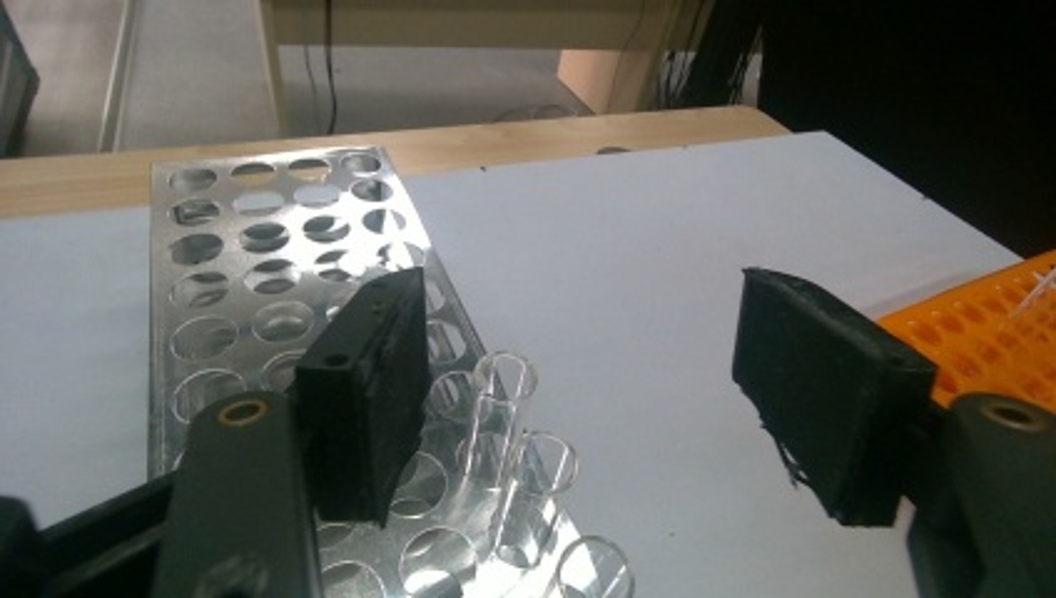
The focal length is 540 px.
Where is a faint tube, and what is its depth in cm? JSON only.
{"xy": [521, 529], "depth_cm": 14.5}
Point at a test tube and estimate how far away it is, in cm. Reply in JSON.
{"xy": [499, 427], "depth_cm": 16.6}
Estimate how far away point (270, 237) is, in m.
0.210
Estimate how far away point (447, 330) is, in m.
0.191
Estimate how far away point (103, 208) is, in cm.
34.2
